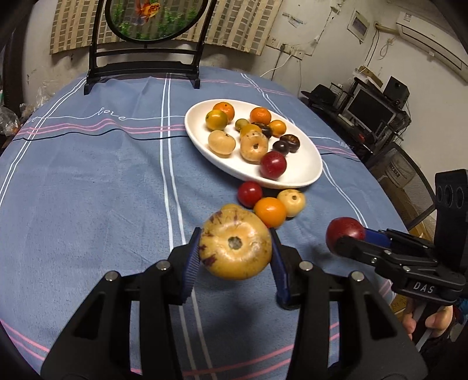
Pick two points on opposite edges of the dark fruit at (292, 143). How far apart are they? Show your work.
Actual size ≈ 3.8 cm
Endpoints: (285, 134), (297, 149)
Size in pixels = √((297 - 285)² + (149 - 134)²) = 19 px
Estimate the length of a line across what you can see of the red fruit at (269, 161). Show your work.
Actual size ≈ 3.6 cm
Endpoints: (263, 155), (281, 174)
Size in pixels = √((281 - 263)² + (174 - 155)²) = 26 px
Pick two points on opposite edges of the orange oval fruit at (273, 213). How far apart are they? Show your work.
Actual size ≈ 3.7 cm
Endpoints: (260, 199), (282, 223)
Size in pixels = √((282 - 260)² + (223 - 199)²) = 33 px
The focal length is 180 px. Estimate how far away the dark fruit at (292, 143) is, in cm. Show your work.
Distance from the camera = focal length · actual size / size in pixels = 180 · 3.8 / 19 = 36.0 cm
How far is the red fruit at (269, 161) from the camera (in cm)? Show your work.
Distance from the camera = focal length · actual size / size in pixels = 180 · 3.6 / 26 = 24.9 cm
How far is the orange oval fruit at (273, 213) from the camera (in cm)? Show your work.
Distance from the camera = focal length · actual size / size in pixels = 180 · 3.7 / 33 = 20.2 cm
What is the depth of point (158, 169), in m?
0.220
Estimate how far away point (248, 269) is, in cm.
9.5
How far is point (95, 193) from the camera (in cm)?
16.7
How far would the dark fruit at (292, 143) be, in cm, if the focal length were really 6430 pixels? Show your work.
Distance from the camera = focal length · actual size / size in pixels = 6430 · 3.8 / 19 = 1286.0 cm
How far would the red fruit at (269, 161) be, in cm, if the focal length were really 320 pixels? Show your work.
Distance from the camera = focal length · actual size / size in pixels = 320 · 3.6 / 26 = 44.3 cm
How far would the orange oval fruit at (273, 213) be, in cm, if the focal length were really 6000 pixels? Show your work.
Distance from the camera = focal length · actual size / size in pixels = 6000 · 3.7 / 33 = 672.7 cm
